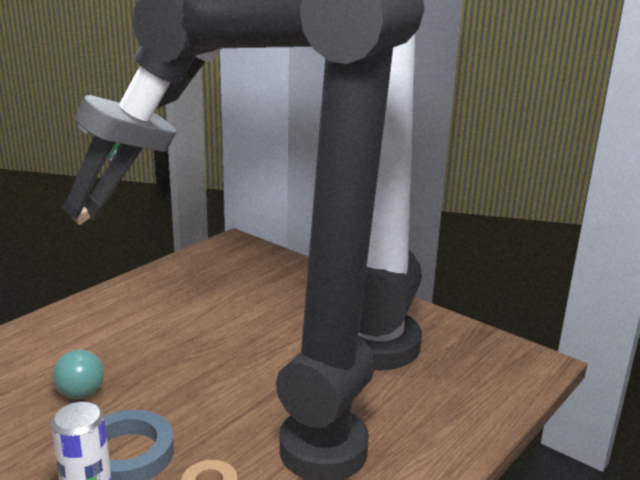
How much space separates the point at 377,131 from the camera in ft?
2.400

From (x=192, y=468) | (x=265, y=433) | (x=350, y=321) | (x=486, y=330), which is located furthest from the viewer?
(x=486, y=330)

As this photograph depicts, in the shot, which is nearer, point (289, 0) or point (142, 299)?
point (289, 0)

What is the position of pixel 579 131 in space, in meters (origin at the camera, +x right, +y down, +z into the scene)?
(1.260, -0.527, 3.635)

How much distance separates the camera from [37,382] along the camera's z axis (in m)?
1.054

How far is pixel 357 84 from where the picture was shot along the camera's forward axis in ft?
2.296

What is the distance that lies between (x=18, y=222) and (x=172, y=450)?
3.045 meters

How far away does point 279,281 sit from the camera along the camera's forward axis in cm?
134.9

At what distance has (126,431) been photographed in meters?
0.956

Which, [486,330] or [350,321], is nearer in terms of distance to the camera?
[350,321]

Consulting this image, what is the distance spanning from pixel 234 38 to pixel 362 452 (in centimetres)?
50.4

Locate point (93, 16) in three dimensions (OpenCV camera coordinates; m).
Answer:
(-1.170, -1.154, 3.866)

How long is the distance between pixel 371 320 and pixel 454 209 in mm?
2922

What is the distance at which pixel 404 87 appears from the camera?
96.5cm

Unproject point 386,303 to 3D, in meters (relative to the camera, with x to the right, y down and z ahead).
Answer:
(0.094, 0.090, 1.061)

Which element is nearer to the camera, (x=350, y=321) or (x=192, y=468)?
(x=350, y=321)

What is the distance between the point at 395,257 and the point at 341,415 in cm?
26.8

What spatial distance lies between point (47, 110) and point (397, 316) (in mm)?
3568

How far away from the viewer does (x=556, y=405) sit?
1063mm

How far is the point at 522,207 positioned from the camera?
151.39 inches

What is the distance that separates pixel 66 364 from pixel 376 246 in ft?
1.466

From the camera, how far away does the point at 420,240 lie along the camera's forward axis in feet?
8.482

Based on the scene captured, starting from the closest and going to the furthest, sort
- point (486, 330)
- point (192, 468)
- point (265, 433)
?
1. point (192, 468)
2. point (265, 433)
3. point (486, 330)
